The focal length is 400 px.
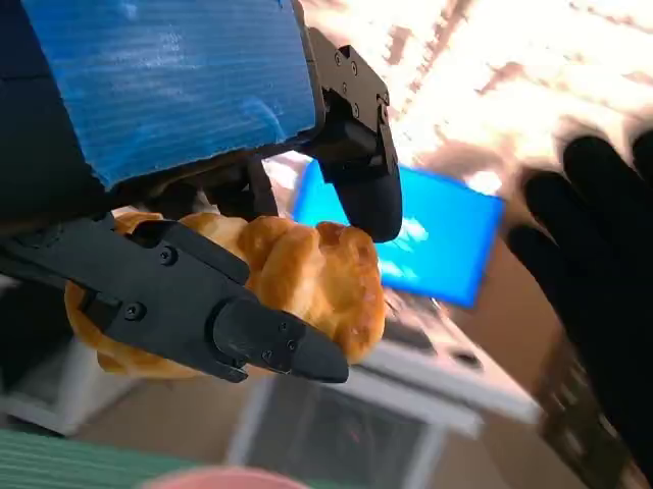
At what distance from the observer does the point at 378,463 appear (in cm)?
123.3

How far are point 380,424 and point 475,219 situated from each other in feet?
2.336

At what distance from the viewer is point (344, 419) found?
48.62 inches

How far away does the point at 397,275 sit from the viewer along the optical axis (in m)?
1.252

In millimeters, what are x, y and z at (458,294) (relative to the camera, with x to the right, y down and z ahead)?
(429, 154, 1285)

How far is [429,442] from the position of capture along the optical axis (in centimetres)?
123.5

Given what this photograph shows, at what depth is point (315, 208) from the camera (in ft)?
3.534

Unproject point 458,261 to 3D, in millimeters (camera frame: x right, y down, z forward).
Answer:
(425, 45, 1274)

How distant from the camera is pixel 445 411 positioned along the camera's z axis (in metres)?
0.992

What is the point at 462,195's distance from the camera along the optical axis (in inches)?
49.67

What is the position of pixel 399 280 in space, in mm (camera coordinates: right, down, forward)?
(232, 105, 1254)

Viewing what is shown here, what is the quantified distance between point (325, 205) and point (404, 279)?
1.220 ft

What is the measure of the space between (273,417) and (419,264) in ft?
2.144

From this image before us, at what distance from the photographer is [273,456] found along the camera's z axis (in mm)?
1217

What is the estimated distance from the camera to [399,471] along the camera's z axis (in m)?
1.235

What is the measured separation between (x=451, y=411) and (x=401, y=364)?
0.180 m

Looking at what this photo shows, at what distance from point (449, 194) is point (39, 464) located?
1164 mm
